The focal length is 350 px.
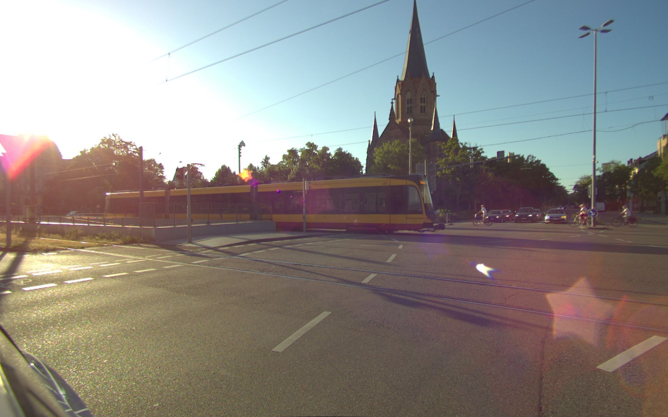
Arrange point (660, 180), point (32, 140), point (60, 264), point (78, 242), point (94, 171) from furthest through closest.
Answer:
point (94, 171) > point (660, 180) > point (32, 140) > point (78, 242) > point (60, 264)

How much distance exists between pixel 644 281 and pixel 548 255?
3527mm

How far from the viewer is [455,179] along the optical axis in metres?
55.1

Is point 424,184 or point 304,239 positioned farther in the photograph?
point 424,184

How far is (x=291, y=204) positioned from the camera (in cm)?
2328

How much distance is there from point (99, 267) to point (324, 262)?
605 cm

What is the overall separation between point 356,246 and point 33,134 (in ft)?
87.6

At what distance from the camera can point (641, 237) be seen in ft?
53.4

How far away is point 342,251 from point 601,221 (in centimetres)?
2502

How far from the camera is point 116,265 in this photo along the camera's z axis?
9700 mm

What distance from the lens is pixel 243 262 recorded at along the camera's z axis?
977 cm

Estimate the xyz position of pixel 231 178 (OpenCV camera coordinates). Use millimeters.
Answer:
(-14460, -4189, 51600)

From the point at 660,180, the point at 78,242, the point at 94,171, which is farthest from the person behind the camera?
the point at 94,171

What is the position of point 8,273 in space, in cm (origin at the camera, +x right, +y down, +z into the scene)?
(-806, 162, 874)

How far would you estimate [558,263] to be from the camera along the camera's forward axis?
27.5 feet

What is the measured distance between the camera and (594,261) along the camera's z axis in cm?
877

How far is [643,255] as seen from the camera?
32.5ft

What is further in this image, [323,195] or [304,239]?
[323,195]

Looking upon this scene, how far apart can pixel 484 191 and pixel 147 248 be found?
57.7 m

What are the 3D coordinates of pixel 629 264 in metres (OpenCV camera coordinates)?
(7.10, 1.31, 8.18)

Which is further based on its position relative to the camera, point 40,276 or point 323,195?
point 323,195

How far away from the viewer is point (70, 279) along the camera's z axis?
7.66 metres

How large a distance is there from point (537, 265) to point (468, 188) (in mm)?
57105
